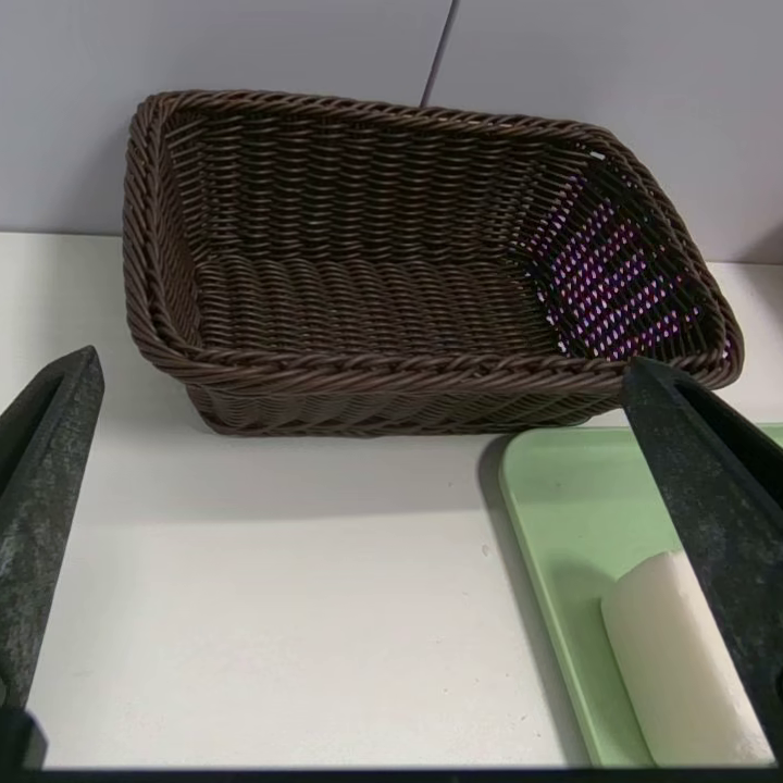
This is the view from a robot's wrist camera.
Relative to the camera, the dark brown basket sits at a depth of 46.6 centimetres.
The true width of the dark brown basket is 18.9 centimetres.
